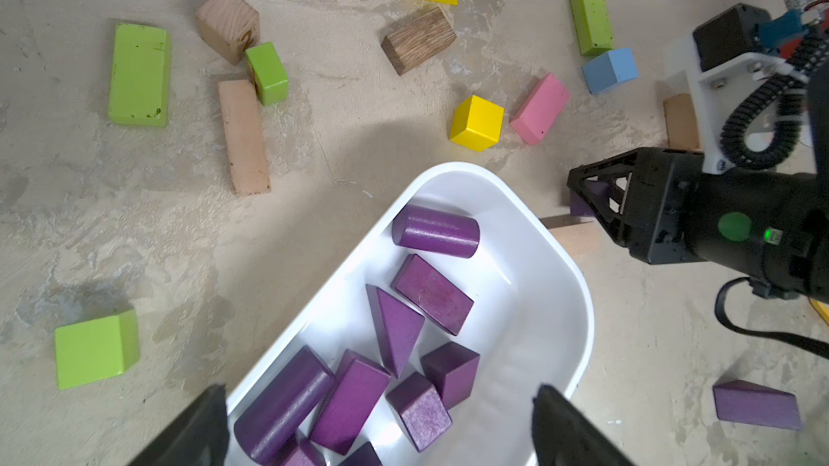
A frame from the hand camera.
### Which direction should the gripper move sideways to give the bin located at x=576, y=285 a wide berth?
left

### hand left of the plain wood bar located at x=573, y=236? (Y/N)
Y

